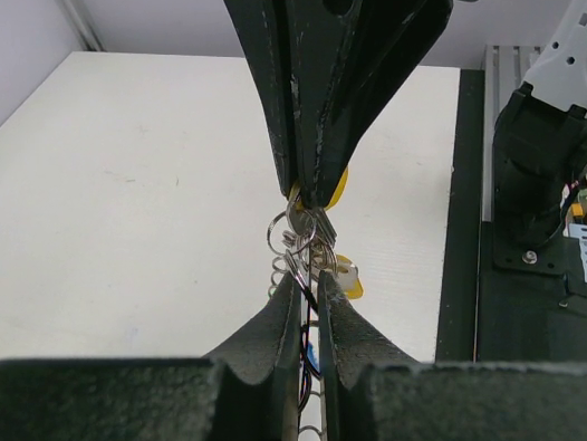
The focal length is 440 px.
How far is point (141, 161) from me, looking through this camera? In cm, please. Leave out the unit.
62.8
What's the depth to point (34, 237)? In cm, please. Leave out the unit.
56.5
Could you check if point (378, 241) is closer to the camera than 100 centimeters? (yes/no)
Yes
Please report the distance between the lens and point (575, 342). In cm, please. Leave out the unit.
38.1
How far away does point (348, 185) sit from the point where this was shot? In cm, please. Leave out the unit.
54.1
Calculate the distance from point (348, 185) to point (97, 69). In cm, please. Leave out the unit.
54.1
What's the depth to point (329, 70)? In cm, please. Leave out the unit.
11.6
